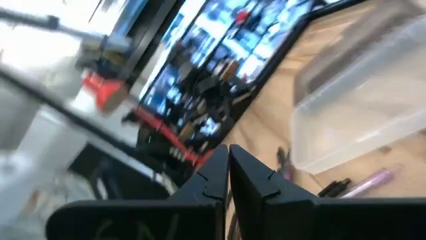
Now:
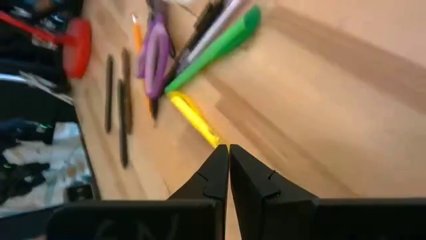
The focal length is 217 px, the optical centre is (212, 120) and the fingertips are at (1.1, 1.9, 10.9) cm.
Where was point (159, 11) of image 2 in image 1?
[288, 170]
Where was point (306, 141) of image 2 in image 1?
out of view
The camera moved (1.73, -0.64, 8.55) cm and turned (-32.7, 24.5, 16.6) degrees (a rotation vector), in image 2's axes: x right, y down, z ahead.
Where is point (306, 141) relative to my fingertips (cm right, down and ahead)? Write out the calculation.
In image 1: out of view, so can't triangulate
Depth by eye ≈ 15.5 cm
Right of the camera = (x - centre x) × depth / focal length = (306 - 212) × 15.5 / 217 = 6.7 cm
Down from the camera = (y - centre y) × depth / focal length = (141 - 120) × 15.5 / 217 = 1.5 cm
Offset = (right, down, depth) - fingertips = (6.7, 1.5, 15.5) - (1.1, 1.9, 10.9) = (5.6, -0.4, 4.6) cm
Between the fingers? no
